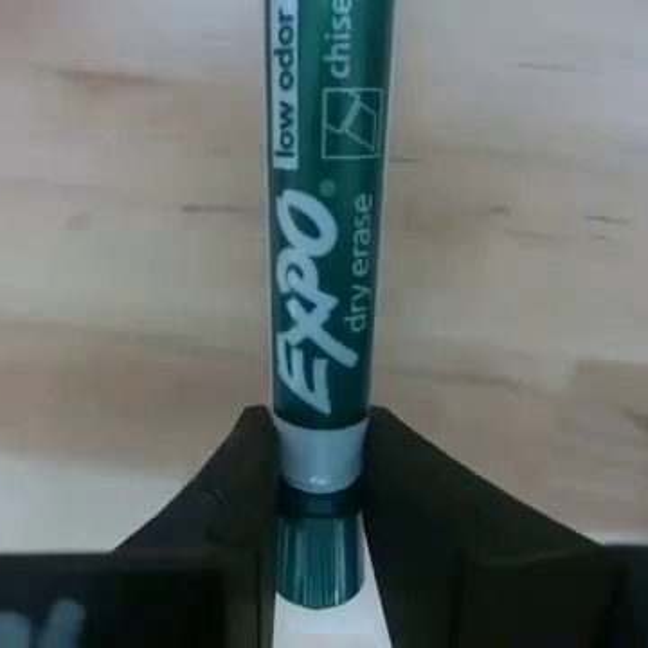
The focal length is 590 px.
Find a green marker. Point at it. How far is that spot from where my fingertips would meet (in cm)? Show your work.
Where the fingertips would meet: pixel (317, 426), depth ≈ 10.9 cm
Green marker: pixel (328, 35), depth ≈ 6.8 cm
Forward = object depth − fingertip depth = 6.8 − 10.9 = -4.1 cm
Right of the fingertips ≈ -0.3 cm
Down from the fingertips ≈ -5.3 cm
Distance = √(forward² + right² + down²) = √((-4.1)² + (-0.3)² + (-5.3)²) = 6.7 cm
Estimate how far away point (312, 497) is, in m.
0.087
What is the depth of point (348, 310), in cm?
7.9
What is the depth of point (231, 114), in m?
0.103
